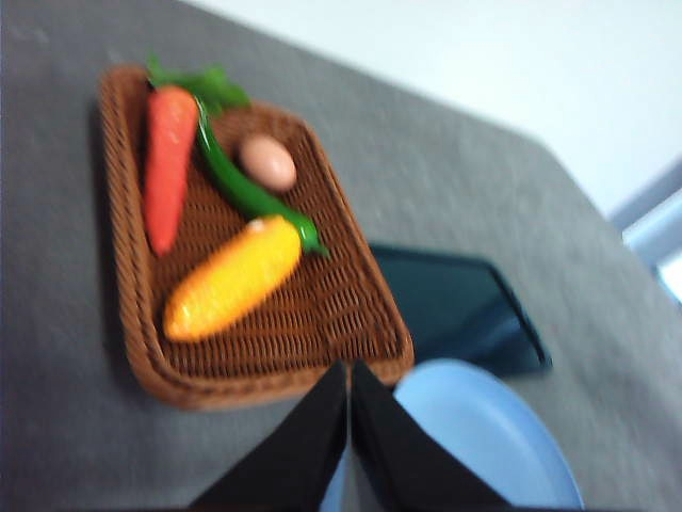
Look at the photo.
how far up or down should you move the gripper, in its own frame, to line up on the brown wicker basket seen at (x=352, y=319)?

down: 11.2 cm

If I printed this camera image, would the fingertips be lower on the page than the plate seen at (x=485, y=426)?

no

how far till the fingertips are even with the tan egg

34.0 cm

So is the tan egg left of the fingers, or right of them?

left

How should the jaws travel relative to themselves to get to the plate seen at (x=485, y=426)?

right: 12.1 cm, down: 22.4 cm, forward: 25.0 cm

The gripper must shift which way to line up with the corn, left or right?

left

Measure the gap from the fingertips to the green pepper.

31.5 cm

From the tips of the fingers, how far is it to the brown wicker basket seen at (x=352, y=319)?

26.5 cm

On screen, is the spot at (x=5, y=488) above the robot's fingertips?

no

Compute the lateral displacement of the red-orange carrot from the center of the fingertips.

left: 13.6 cm

